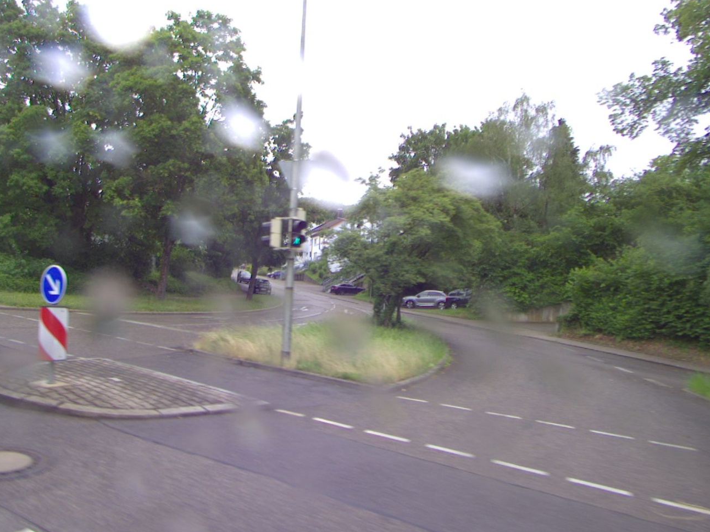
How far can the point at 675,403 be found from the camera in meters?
11.5

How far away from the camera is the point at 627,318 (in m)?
26.3

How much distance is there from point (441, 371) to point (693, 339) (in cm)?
1592

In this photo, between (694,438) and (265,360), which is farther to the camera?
(265,360)

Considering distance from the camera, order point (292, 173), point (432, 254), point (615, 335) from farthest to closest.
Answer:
point (615, 335)
point (432, 254)
point (292, 173)

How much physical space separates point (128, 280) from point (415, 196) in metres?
19.3

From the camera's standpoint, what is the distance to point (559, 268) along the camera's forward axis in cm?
3670

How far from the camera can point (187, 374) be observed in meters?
8.56

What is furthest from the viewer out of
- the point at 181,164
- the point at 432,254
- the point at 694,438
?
the point at 181,164

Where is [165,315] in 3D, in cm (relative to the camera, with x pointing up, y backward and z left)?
(-194, -2150, 779)

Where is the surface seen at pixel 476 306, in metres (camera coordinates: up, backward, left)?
(-2.68, -37.77, -8.03)

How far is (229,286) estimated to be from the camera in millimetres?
45590

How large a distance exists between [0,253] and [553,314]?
31724 mm

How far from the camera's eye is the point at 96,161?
73.3 feet

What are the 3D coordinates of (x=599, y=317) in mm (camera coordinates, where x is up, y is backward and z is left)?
(-2455, -27955, -11775)

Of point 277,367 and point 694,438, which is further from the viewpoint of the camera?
point 277,367

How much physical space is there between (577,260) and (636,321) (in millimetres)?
11235

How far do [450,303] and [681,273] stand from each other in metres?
19.8

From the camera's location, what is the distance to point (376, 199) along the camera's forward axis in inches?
719

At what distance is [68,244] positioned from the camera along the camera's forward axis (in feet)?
84.5

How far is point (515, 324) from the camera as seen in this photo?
35.0 meters

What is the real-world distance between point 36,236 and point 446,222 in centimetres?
1880

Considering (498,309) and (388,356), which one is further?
(498,309)
